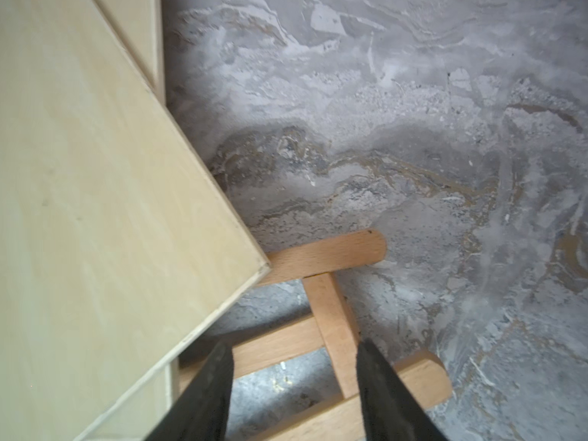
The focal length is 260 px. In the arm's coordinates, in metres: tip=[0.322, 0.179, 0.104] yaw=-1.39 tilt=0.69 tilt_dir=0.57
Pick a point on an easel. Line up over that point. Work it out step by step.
Easel: at (335, 319)
Going straight down, the gripper lands at: (328, 320)
Gap right in the picture ≈ 0.004 m
Gap up in the picture ≈ 0.000 m
Picture right, in the arm's axes = (cos(yaw), sin(yaw)) = (cos(-1.39), sin(-1.39)) = (0.180, -0.984)
Picture up, in the arm's axes = (-sin(yaw), cos(yaw)) = (0.984, 0.180)
Move = gap right × picture right + gap up × picture up = 0.004 × (0.180, -0.984) + 0.000 × (0.984, 0.180) = (0.001, -0.004) m
New position = tip + move = (0.322, 0.179) + (0.001, -0.004) = (0.323, 0.175) m
Length of the move = √(0.001² + (-0.004)²) = 0.004 m
Lined up before the move (within 0.02 m)? 0.004 < 0.02, so yes
